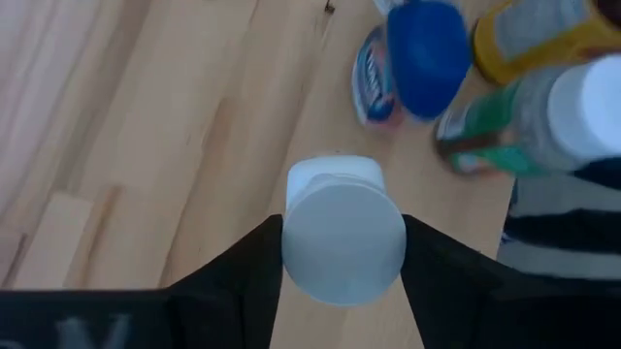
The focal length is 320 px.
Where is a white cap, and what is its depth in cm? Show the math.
Location: (585, 93)
Edges: (584, 65), (584, 159)
Size in pixels = 159 - 65 = 94 px
Actual size: about 4.9 cm
Distance from the camera = focal length * actual size / size in pixels = 320 * 4.9 / 94 = 16.7 cm
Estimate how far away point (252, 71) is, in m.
0.386
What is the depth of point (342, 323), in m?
0.240
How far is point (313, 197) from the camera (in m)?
0.093
